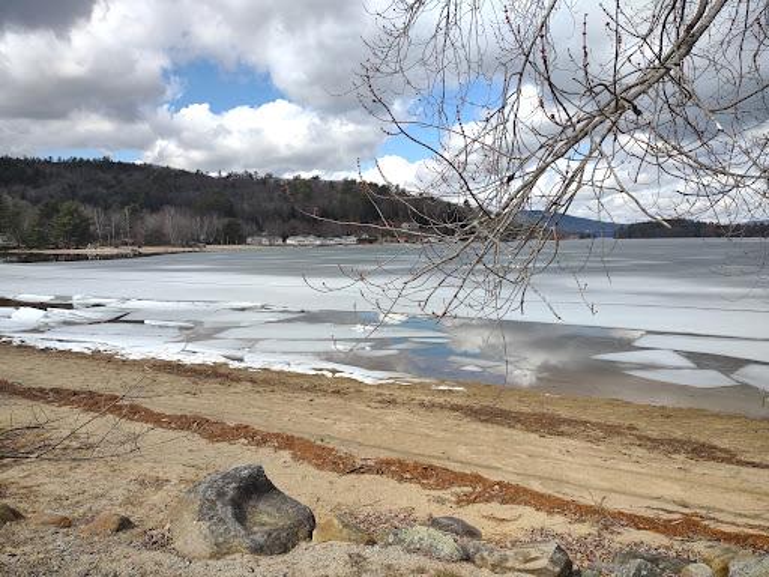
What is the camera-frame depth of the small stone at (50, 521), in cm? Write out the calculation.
Edges: (33, 518), (72, 522)
True size parallel to the image plane ≈ 32.3 cm
Size in pixels = √((72 − 33)² + (522 − 518)²) = 39 px
Focal length ≈ 720 px
Depth = focal length × true size / size in pixels = 720 × 32.3 / 39 = 596.3 cm
